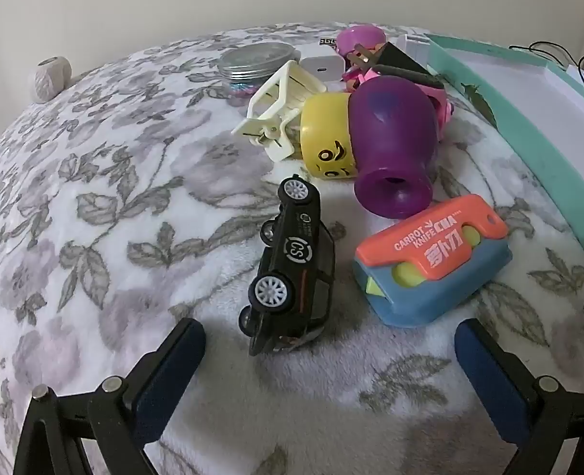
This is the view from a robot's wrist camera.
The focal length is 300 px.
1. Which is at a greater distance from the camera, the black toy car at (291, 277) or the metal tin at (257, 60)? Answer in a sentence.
Between the black toy car at (291, 277) and the metal tin at (257, 60), the object deeper in the scene is the metal tin.
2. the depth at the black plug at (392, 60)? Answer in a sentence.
The black plug at (392, 60) lies at roughly 6.2 in from the camera.
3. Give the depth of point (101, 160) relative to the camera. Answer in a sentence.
The distance between the camera and point (101, 160) comes out to 8.1 in.
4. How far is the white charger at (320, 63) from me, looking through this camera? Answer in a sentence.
The distance from the camera to the white charger at (320, 63) is 8.9 in.
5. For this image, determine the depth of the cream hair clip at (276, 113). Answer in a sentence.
Along the camera's viewing axis, the cream hair clip at (276, 113) is 5.9 in out.
